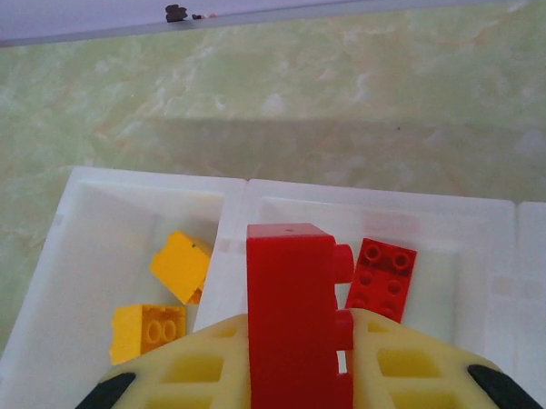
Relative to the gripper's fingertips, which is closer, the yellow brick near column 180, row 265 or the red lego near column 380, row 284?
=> the red lego
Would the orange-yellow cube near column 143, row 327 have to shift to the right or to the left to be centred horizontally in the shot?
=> right
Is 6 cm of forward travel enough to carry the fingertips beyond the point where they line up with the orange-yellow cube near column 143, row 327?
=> no
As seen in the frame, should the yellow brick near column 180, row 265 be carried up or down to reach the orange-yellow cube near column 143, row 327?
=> down
